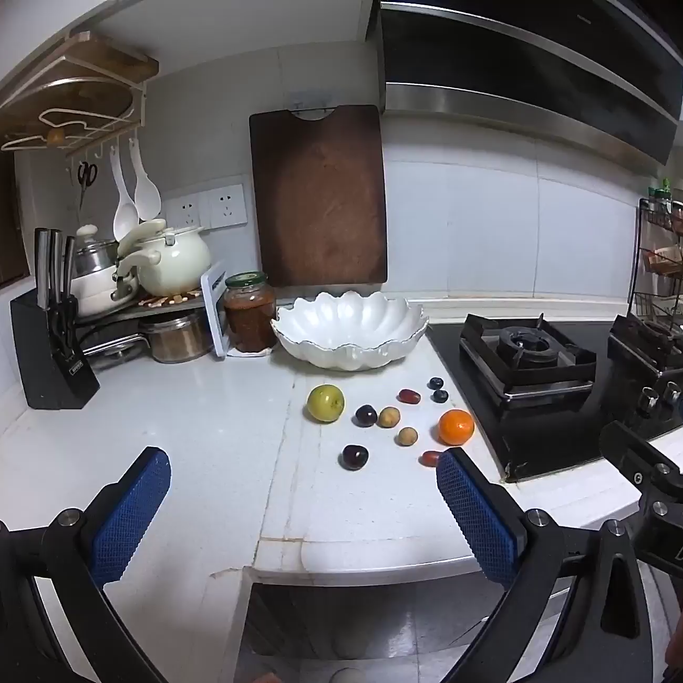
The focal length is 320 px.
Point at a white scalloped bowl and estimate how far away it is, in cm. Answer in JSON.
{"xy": [352, 333], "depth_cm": 65.2}
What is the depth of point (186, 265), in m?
0.57
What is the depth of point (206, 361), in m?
0.62
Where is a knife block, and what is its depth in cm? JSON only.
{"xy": [57, 378], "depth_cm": 45.7}
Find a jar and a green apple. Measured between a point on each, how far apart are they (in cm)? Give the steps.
Jar: pixel (249, 300), depth ≈ 57.6 cm
Green apple: pixel (326, 402), depth ≈ 39.9 cm
Gap across the image ≈ 20.2 cm
Depth gap = 57.6 - 39.9 = 17.7 cm
Total distance = √(gap across the image² + depth gap²) = √(20.2² + 17.7²) = 26.9 cm
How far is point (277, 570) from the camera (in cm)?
23.6
